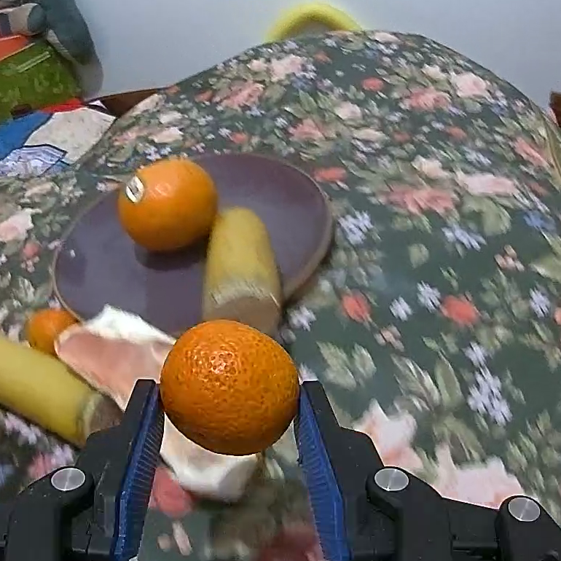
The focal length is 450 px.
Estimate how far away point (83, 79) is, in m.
1.709
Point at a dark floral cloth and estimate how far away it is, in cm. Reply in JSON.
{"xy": [470, 323], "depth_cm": 22.3}
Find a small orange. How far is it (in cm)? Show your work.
Pixel: (227, 379)
Edge pixels: (168, 354), (290, 421)
Size in pixels = sqrt((290 - 168)^2 + (421 - 354)^2) = 139 px
Physical size: about 3.6 cm
Distance from the camera = focal length * physical size / size in pixels = 450 * 3.6 / 139 = 11.7 cm
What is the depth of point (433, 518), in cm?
6.3
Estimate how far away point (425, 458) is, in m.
0.173
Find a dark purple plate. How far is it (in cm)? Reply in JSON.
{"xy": [101, 267], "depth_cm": 30.8}
